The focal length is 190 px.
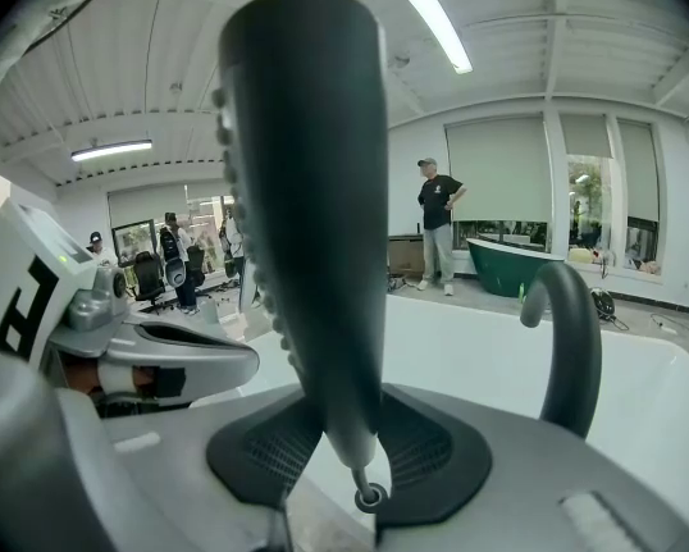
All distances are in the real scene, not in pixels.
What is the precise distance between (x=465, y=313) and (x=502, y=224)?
267.8 centimetres

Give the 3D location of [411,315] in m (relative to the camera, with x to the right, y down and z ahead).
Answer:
(0.282, 0.165, 0.773)

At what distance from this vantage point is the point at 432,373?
68.8 cm

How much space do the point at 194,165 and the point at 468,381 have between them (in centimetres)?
535.3

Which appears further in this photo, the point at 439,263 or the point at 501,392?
the point at 439,263

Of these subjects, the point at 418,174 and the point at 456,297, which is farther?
the point at 418,174

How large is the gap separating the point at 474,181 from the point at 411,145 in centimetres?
117.0

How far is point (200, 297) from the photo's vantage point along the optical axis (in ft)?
10.440

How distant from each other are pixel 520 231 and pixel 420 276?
1645 millimetres

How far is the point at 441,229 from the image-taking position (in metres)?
2.125

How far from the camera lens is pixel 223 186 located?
400.8 centimetres

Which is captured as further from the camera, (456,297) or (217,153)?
(217,153)

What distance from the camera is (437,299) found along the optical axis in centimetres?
211.2

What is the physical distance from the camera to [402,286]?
104.10 inches

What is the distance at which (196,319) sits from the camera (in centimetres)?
232.0

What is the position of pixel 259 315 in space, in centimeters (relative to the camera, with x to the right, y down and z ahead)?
(-108.7, 49.5, 232.7)

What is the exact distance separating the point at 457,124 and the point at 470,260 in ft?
6.962

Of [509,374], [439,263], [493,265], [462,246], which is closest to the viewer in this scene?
[509,374]

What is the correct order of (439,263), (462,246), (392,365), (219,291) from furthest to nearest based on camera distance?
(219,291) → (462,246) → (439,263) → (392,365)

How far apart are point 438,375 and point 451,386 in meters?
0.065

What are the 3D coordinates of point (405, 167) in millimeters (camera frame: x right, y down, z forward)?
(1007, -1848, 2982)

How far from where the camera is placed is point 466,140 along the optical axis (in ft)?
7.569

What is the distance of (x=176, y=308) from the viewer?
2.832 metres
